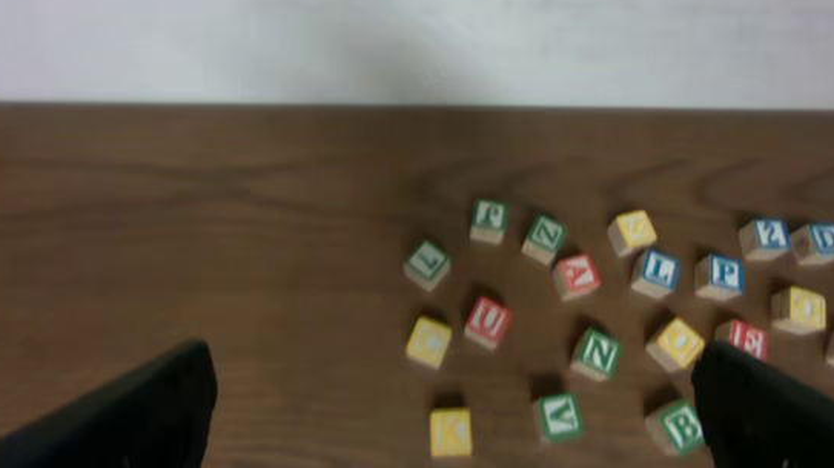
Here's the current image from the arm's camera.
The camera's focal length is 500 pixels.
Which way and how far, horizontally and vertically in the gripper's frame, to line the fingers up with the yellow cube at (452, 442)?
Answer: 0.1 centimetres right, 26.2 centimetres down.
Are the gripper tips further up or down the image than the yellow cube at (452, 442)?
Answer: Up.
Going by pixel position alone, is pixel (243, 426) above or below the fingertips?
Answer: Below.
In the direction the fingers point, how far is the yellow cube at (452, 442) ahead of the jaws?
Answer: 18.3 centimetres.
